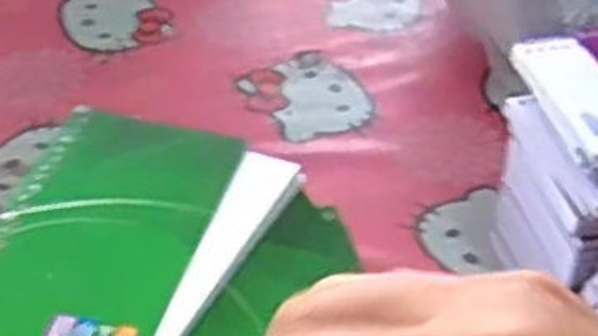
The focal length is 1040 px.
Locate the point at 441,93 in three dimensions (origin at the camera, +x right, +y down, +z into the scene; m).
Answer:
(0.090, -0.047, 0.660)

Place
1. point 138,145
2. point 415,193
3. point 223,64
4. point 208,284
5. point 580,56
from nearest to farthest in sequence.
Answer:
point 208,284 < point 138,145 < point 580,56 < point 415,193 < point 223,64

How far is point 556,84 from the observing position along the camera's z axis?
0.477 metres

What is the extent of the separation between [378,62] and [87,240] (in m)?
0.329

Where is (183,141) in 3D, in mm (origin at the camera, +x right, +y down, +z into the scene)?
(-49, -12, 444)

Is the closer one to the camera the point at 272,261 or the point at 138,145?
the point at 272,261

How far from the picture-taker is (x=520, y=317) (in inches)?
7.62

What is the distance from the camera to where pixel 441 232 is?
1.875ft

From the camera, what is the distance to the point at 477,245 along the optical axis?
56.4 centimetres

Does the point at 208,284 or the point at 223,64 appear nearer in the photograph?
the point at 208,284

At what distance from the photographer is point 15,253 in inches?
15.28

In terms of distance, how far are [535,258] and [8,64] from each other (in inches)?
14.18

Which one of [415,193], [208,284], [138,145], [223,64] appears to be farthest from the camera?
[223,64]

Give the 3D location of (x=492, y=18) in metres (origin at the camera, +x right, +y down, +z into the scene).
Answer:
(0.109, -0.084, 0.595)

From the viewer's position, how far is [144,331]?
0.363m

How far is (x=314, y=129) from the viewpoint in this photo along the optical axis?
24.92 inches

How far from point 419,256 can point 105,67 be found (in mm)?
252

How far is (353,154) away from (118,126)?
8.10 inches

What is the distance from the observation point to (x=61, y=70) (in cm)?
66.9

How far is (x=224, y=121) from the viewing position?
641 mm

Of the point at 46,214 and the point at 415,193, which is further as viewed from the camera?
the point at 415,193

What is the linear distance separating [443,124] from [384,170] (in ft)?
0.181

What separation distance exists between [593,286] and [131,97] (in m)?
0.316
